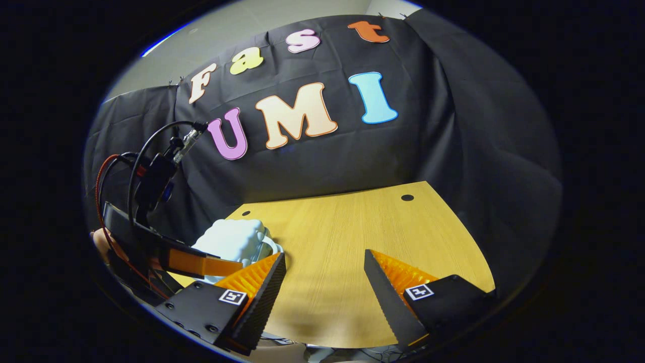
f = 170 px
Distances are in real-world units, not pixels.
The straight-line distance between pixel (x=437, y=247) and pixel (x=214, y=196) is 1269 mm.
Seen from the camera, pixel (x=214, y=196) lies at a depth of 979 mm.
In this image, the depth of pixel (x=332, y=195) is roughly 823 mm.
The distance between the lens and pixel (x=437, y=247) is 332 mm.
Measured in 3D, the distance from pixel (x=221, y=285) to pixel (x=343, y=64) is 926 mm.
From the viewpoint of this photo, pixel (x=339, y=84) is 620 mm away.
Measured from the camera, the farther of pixel (x=343, y=64) and pixel (x=221, y=285) is pixel (x=343, y=64).
Relative to the camera, pixel (x=364, y=161) sits at a depth of 733 mm.
